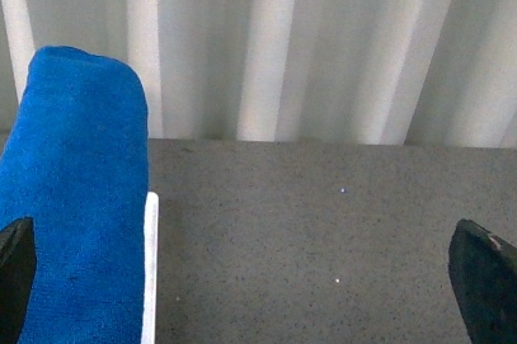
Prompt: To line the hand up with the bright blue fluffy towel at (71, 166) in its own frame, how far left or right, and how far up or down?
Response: 8.6 cm to the left, 11.3 cm down.

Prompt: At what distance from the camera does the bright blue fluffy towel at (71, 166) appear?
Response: 32.8 cm.

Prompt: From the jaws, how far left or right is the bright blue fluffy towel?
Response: 8.6 cm to the left.

